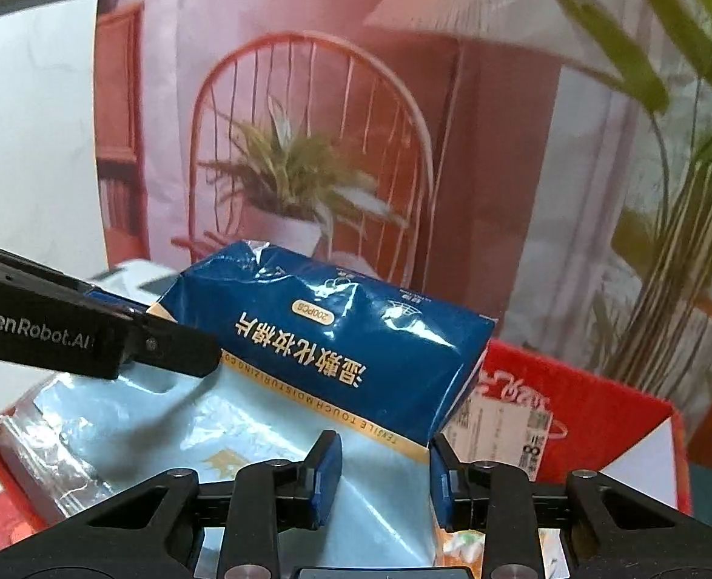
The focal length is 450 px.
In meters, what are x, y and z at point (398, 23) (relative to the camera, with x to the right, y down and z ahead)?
(0.042, -0.294, 0.437)

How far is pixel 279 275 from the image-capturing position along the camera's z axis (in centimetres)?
16.1

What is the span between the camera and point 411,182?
50.7cm

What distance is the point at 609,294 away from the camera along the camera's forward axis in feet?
1.42

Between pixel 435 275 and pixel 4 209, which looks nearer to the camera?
pixel 435 275

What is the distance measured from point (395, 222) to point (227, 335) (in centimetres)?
40.2

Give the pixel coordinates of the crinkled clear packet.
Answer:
(34, 459)

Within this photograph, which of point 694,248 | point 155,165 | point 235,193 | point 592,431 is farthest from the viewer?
point 155,165

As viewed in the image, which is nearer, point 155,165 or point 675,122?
point 675,122

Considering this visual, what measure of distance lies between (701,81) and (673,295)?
0.742 feet

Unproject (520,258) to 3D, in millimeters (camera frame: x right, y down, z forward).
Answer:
(180, -37, 479)

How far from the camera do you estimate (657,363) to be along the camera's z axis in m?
0.42

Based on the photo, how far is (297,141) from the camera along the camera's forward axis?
22.06 inches

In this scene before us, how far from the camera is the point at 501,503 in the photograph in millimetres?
72

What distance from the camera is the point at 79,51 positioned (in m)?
0.82

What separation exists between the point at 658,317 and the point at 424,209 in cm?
29.0

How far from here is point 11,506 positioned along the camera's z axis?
235 millimetres

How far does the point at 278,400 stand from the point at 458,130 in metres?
0.40
